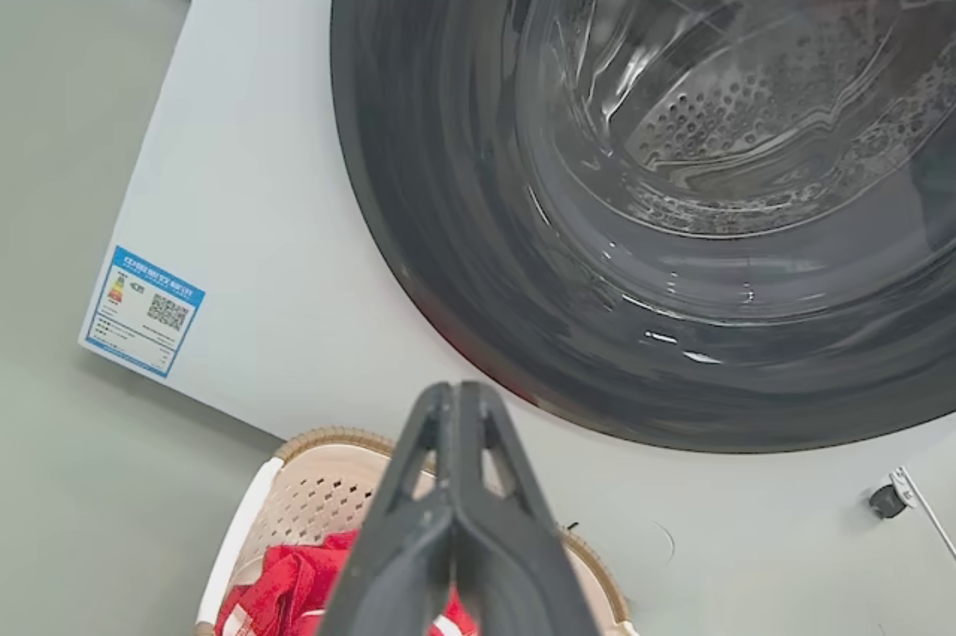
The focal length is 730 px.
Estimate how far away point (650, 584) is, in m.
0.731
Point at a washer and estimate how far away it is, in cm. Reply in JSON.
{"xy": [710, 123], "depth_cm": 46.4}
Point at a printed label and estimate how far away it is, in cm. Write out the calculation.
Location: (139, 321)
Opposite edges: (100, 293), (185, 333)
Apparent size = sqrt((185 - 100)**2 + (333 - 293)**2) = 94 px
Actual size ~ 7.3 cm
Distance from the camera = focal length * actual size / apparent size = 730 * 7.3 / 94 = 56.7 cm
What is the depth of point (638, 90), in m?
0.452
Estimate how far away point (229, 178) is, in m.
0.492
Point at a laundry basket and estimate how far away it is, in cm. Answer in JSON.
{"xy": [311, 488], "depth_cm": 54.2}
